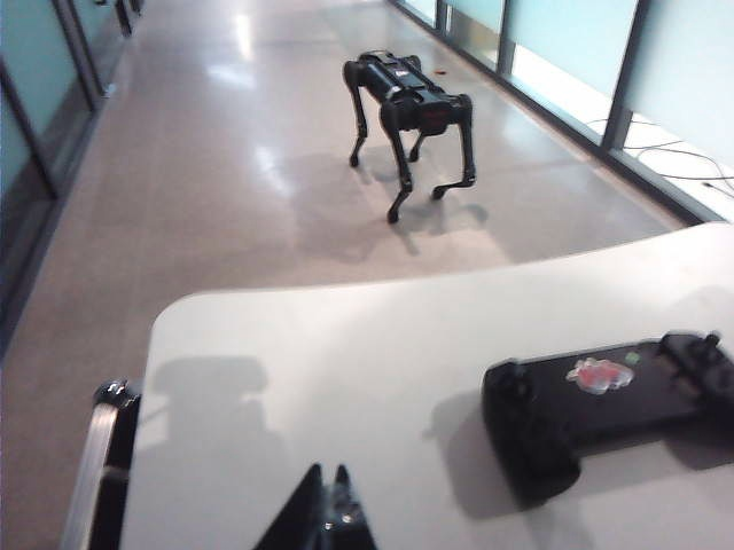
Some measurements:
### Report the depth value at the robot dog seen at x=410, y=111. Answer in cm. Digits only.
170.6

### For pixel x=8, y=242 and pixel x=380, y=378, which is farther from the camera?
pixel x=8, y=242

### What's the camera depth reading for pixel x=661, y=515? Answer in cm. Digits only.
36.7

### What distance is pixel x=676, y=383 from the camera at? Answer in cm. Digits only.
42.4

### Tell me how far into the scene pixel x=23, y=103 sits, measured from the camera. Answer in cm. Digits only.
189.1

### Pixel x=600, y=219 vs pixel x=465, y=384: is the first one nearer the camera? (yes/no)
no

